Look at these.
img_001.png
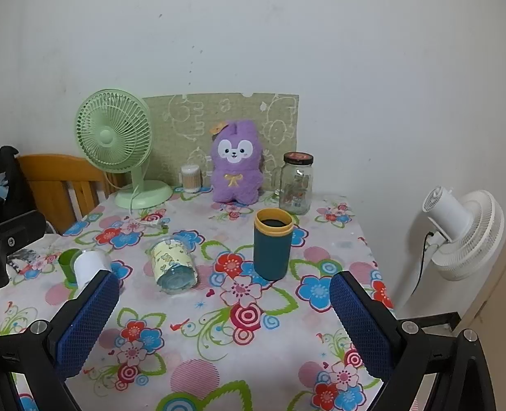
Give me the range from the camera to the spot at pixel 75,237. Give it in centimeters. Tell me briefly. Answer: Maybe 49.2 centimetres.
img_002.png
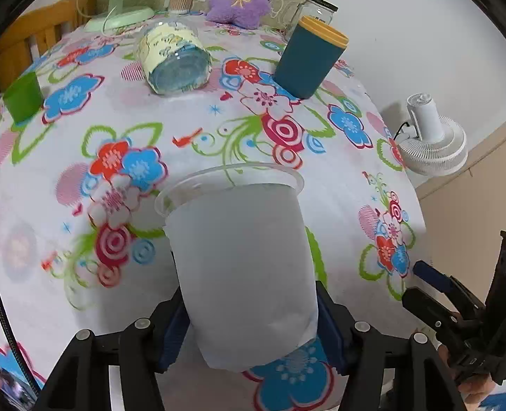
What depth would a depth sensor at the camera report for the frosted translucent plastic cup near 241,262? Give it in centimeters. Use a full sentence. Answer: The frosted translucent plastic cup near 241,262 sits about 7.1 centimetres away.
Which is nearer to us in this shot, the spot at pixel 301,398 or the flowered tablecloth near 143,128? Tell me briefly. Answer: The spot at pixel 301,398 is closest.
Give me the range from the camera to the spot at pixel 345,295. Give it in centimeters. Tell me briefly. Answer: The depth is 15.4 centimetres.
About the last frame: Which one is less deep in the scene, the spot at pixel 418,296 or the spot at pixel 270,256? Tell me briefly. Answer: Going with the spot at pixel 270,256.
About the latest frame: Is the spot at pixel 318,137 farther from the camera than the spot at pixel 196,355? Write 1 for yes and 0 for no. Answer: 1
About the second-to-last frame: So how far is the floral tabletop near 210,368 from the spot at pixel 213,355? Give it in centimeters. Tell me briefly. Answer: ~2.1 centimetres
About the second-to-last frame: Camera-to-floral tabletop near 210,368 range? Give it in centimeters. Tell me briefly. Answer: I'd estimate 26.1 centimetres.
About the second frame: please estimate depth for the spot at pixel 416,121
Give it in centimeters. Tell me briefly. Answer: About 50.0 centimetres.
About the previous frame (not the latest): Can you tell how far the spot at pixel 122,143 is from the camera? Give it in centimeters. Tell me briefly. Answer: Its depth is about 51.7 centimetres.
